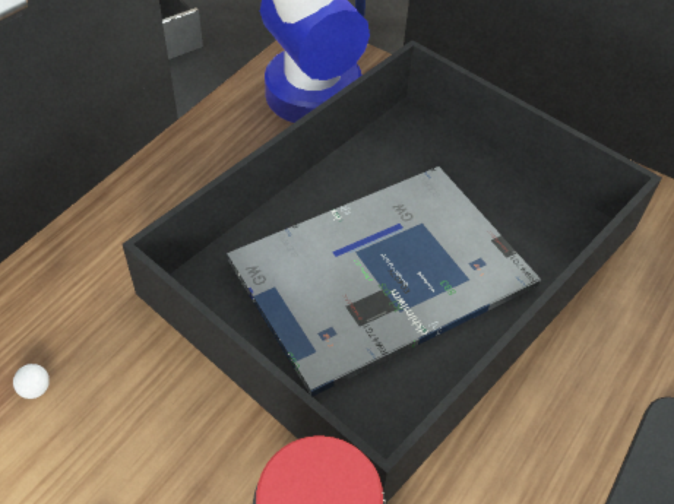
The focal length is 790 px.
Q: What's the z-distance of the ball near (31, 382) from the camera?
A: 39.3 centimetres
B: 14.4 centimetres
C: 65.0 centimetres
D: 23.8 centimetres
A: C: 65.0 centimetres
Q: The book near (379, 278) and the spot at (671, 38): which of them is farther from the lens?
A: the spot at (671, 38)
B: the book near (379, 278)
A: A: the spot at (671, 38)
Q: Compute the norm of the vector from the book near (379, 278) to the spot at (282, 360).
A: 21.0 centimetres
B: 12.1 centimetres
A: B: 12.1 centimetres
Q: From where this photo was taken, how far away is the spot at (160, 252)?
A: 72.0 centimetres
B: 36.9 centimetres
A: A: 72.0 centimetres
